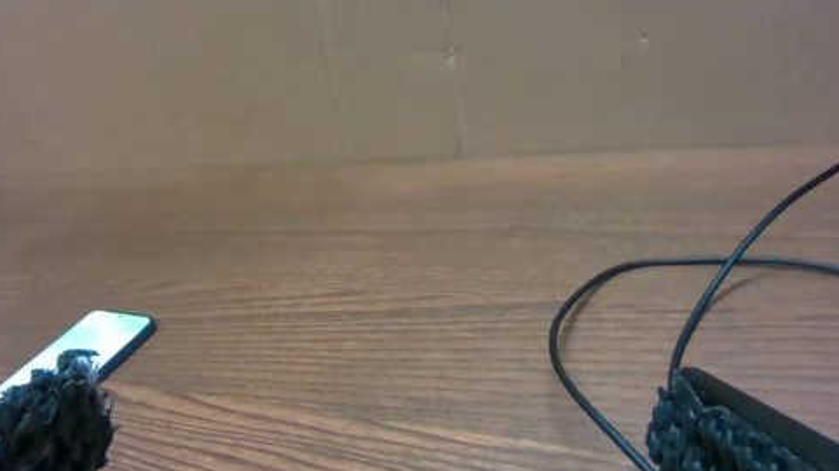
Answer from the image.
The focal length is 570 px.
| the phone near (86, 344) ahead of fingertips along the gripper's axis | 277 millimetres |
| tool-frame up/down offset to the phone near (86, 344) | 226 millimetres down |
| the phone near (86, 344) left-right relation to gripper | left |
